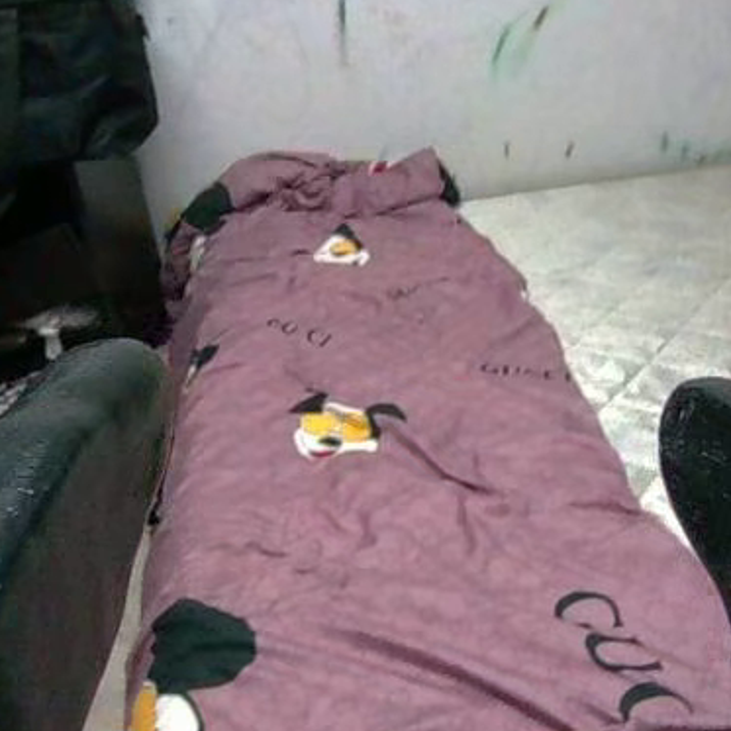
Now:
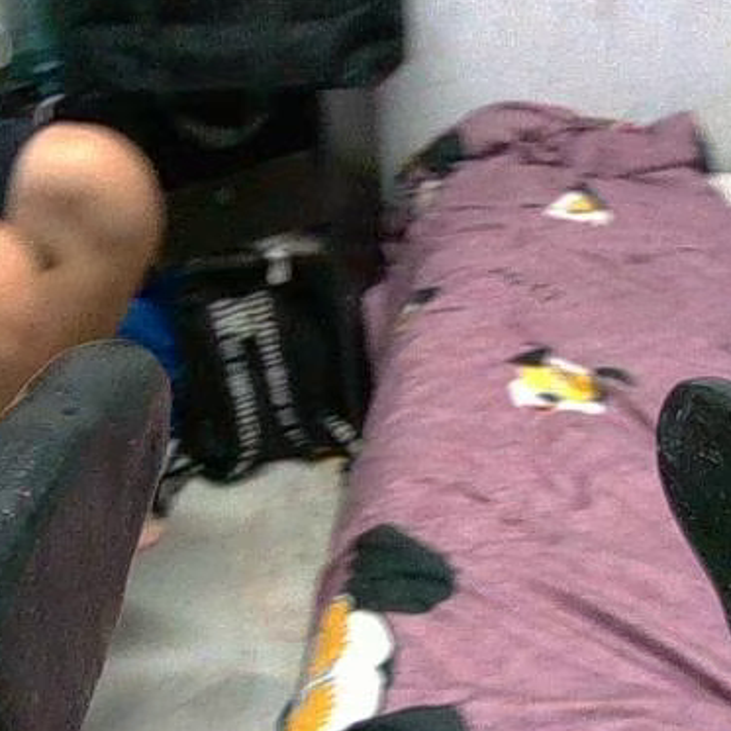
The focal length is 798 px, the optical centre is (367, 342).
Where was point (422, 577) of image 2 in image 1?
[223, 646]
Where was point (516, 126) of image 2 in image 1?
[277, 175]
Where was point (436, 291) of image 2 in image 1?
[215, 348]
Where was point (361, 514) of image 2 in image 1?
[159, 593]
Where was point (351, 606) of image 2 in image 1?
[157, 692]
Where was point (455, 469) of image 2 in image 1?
[248, 528]
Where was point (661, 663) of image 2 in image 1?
[448, 680]
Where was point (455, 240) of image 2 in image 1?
[230, 294]
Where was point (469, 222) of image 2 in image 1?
[241, 275]
